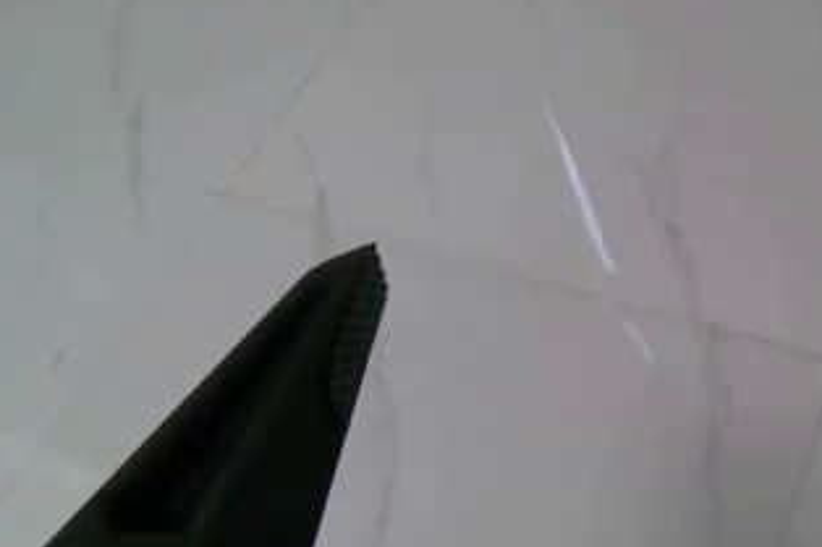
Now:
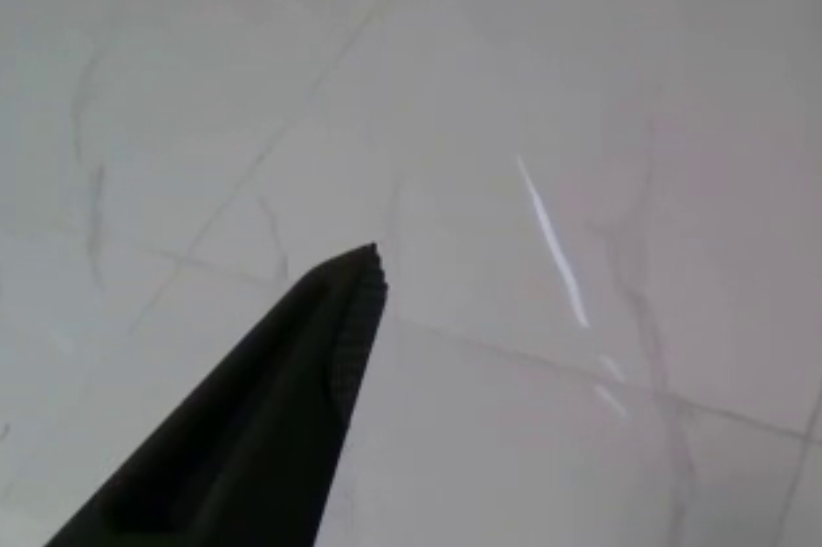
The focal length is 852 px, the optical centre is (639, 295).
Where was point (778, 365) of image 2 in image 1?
[812, 293]
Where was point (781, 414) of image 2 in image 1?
[814, 341]
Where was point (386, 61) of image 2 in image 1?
out of view
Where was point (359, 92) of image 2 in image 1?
[391, 30]
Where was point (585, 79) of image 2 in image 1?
[616, 14]
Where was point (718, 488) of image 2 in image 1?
[752, 412]
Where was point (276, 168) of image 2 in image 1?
[310, 105]
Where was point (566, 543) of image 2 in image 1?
[603, 464]
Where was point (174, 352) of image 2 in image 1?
[215, 283]
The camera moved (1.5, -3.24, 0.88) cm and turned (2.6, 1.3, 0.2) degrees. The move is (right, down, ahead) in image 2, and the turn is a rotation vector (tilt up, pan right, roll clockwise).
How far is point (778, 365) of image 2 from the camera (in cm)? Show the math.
Match in image 1: (812, 293)
Lens distortion: small
Without the rotation = (812, 293) rotated by (-2.6, -1.3, -0.2) degrees = (792, 331)
Shift in y = 331 - 365 = -34 px
Pixels from centre = 331 - 295 = 36 px
Depth = (focal length · move down - pixels from centre · move ahead) / shift = (852 · (-3.24) - 36 · 0.88) / (-34) = (-2760.48 - 31.68) / (-34) = -2792.16 / (-34) = 82.1 cm
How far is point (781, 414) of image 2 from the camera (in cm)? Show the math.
Match in image 1: (814, 341)
Lens distortion: small
Without the rotation = (814, 341) rotated by (-2.6, -1.3, -0.2) degrees = (795, 379)
Shift in y = 379 - 414 = -35 px
Pixels from centre = 379 - 295 = 84 px
Depth = (focal length · move down - pixels from centre · move ahead) / shift = (852 · (-3.24) - 84 · 0.88) / (-35) = (-2760.48 - 73.92) / (-35) = -2834.4 / (-35) = 81.0 cm
